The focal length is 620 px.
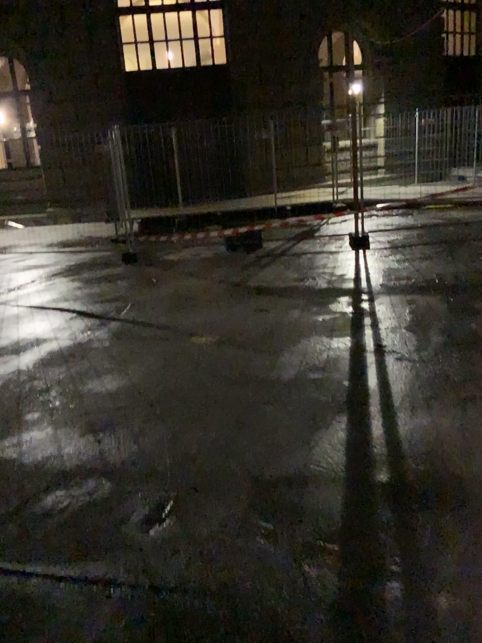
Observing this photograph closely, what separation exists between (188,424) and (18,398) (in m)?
1.22

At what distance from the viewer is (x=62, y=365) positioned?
4.37 metres

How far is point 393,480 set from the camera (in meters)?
2.58

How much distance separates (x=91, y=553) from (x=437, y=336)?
10.1 feet

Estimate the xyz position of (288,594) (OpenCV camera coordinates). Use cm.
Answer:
(15, 85, 193)

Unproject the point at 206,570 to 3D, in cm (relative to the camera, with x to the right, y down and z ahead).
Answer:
(-12, 83, 206)

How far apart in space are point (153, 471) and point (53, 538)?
586mm

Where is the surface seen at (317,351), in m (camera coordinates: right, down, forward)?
(0.54, 0.21, 4.38)

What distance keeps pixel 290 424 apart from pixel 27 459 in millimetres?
1311

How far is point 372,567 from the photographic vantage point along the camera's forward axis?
2.04 metres

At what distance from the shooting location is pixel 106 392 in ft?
12.6

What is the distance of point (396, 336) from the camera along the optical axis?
456cm

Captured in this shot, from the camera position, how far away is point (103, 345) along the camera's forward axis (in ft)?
15.6

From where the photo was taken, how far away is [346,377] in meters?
3.85

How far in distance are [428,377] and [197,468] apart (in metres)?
1.64

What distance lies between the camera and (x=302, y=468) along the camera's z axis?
274cm

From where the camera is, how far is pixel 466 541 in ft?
7.05
